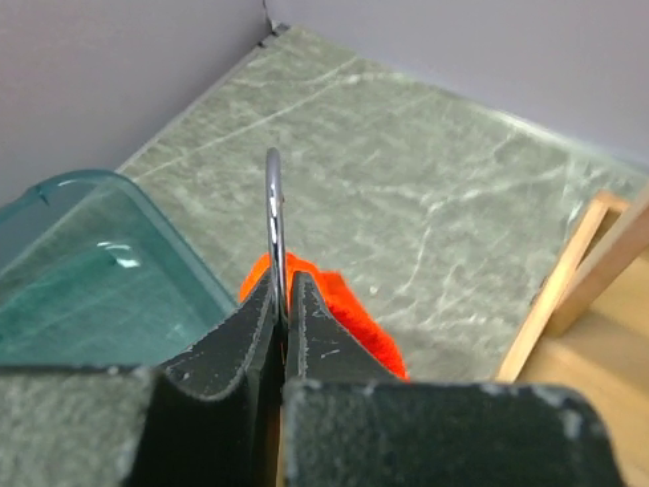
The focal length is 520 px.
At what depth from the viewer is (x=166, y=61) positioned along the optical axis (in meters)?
0.625

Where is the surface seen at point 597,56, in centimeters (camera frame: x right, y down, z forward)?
(27.5, -18.8, 51.6)

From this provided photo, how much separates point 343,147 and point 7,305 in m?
0.396

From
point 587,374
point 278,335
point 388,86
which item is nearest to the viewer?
point 278,335

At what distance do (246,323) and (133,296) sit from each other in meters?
0.456

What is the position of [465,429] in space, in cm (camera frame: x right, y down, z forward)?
(0.9, 1.1, 3.2)

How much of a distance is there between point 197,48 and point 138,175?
0.189 meters

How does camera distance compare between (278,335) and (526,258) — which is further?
(526,258)

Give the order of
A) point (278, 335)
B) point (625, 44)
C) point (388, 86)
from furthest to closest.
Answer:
point (388, 86), point (625, 44), point (278, 335)

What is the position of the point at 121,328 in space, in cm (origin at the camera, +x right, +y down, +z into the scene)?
(-19.8, 8.3, 50.4)

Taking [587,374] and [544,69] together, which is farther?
[544,69]

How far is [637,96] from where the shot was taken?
1.721 ft

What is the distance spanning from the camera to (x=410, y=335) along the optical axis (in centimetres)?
48.9

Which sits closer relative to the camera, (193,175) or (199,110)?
(193,175)

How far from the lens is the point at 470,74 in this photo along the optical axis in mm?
619

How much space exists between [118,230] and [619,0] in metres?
0.539

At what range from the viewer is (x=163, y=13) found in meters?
0.583

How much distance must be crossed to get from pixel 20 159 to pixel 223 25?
1.019 feet

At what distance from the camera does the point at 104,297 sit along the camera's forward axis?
20.49 inches

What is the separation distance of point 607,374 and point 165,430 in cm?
50.0

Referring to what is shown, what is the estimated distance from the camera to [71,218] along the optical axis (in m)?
0.548

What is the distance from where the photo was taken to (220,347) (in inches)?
3.55

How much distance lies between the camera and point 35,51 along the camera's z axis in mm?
480
